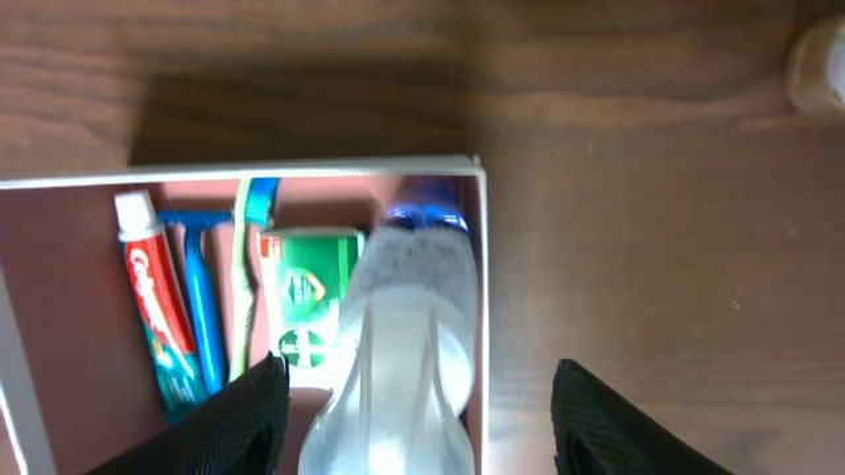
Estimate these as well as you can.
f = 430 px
Knock the bottle at pixel column 388, row 429 into the red-and-white toothpaste tube: which way does the red-and-white toothpaste tube go on camera, left or right?

Left

Suppose the lens faces south horizontally: is the red-and-white toothpaste tube more to the east or west of the image centre?

East

If a level laser beam moves downward across the image from its top, which of the bottle at pixel column 388, row 429 or the red-and-white toothpaste tube does it cross first?

The red-and-white toothpaste tube

